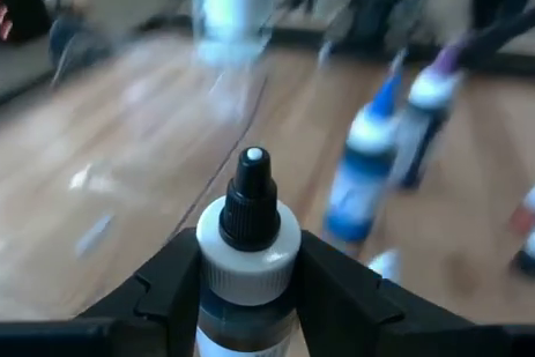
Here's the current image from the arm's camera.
Measuring x from the photo's centre, increasing to the right, is the purple-tipped bottle at x=428, y=110's horizontal error positive or negative? -> Positive
Which side of the image centre has room free of the blue bottle at x=366, y=163, right or left? -> Left
